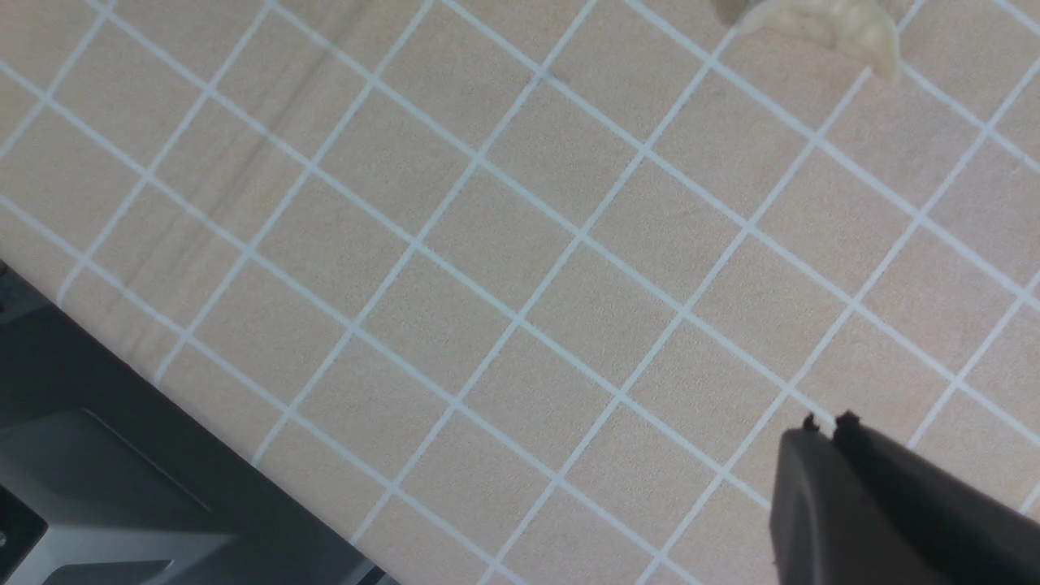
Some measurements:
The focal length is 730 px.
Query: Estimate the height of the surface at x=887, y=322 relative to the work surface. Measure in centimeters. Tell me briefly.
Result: It's 0.0 cm up.
